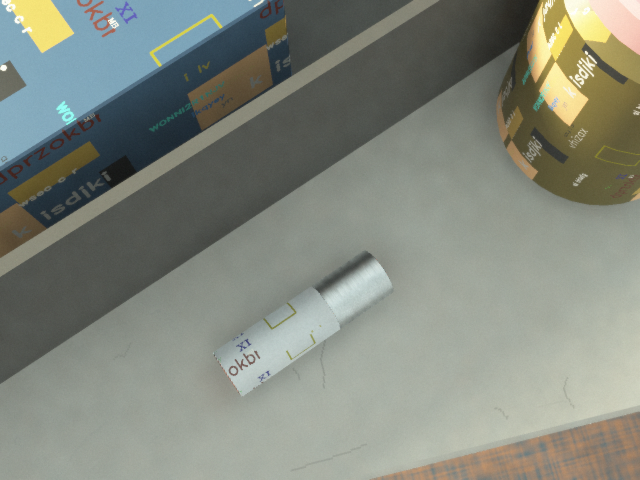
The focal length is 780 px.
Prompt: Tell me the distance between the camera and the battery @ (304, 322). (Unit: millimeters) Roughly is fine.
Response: 264

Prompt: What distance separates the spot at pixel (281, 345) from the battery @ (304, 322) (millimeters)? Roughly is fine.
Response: 11

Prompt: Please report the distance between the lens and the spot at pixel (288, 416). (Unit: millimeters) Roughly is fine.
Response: 272

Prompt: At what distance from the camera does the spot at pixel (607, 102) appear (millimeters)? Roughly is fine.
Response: 230

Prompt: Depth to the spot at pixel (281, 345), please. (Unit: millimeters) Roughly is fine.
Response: 263

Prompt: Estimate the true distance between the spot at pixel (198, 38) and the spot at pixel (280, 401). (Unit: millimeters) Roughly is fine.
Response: 126

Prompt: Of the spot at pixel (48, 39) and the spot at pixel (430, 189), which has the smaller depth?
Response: spot at pixel (48, 39)

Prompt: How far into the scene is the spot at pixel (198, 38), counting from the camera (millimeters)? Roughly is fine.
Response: 239

